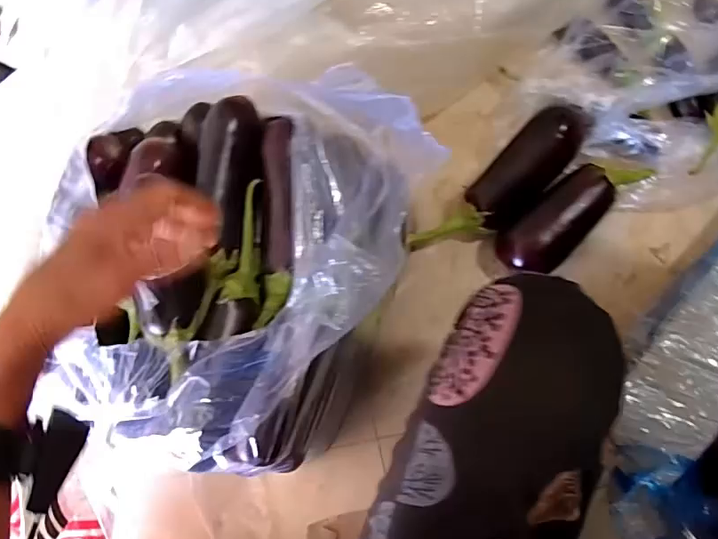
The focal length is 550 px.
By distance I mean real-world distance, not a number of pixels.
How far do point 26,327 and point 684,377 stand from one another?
412 mm

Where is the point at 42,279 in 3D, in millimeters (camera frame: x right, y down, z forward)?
(-174, 0, 265)

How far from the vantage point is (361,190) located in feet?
1.70

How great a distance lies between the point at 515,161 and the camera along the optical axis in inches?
25.13

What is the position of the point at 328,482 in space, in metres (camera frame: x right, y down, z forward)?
(-0.049, 0.326, 0.797)

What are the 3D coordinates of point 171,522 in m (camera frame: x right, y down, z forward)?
(-0.313, 0.403, 0.788)

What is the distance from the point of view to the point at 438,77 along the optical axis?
724 millimetres

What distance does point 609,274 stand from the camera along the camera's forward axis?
0.65m

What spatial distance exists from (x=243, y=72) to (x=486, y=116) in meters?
0.34

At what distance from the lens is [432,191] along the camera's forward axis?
73.7 centimetres

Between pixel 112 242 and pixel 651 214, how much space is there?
2.097 ft

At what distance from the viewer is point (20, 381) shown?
10.01 inches

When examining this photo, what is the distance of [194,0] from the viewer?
20.82 inches

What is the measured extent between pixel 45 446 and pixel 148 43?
0.46 m

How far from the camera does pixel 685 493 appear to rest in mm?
312

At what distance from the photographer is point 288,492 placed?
77.6 cm
